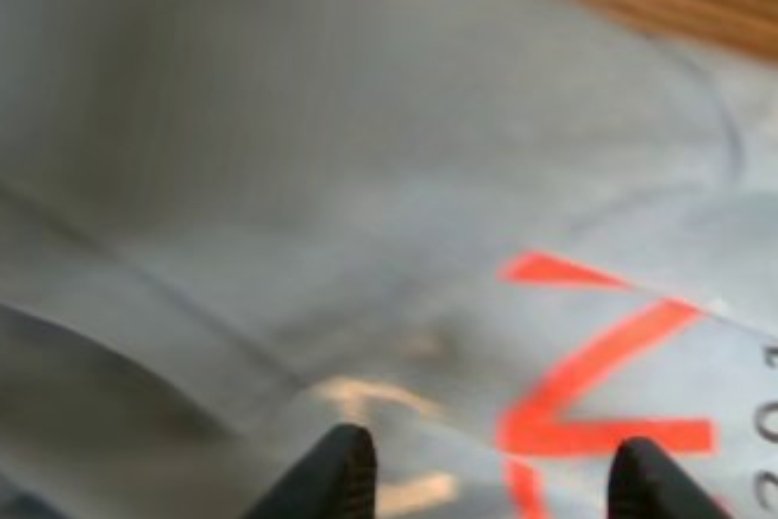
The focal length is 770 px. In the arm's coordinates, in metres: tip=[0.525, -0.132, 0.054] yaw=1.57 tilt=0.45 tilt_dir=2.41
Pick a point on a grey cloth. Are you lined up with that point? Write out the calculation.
Grey cloth: at (173, 133)
Going straight down, the gripper lands at: (413, 351)
Error right in the image ≈ -0.038 m
Error up in the image ≈ 0.039 m
Image right, in the arm's axes = (cos(yaw), sin(yaw)) = (cos(1.57), sin(1.57)) = (0.001, 1.000)
Image up, in the arm's axes = (-sin(yaw), cos(yaw)) = (-1.000, 0.001)
Move = error right × image right + error up × image up = -0.038 × (0.001, 1.000) + 0.039 × (-1.000, 0.001) = (-0.039, -0.038) m
Target = tip + move = (0.525, -0.132) + (-0.039, -0.038) = (0.486, -0.170) m
Distance to move = √((-0.039)² + (-0.038)²) = 0.054 m
Lined up (within 0.02 m)? 0.054 ≥ 0.02, so no
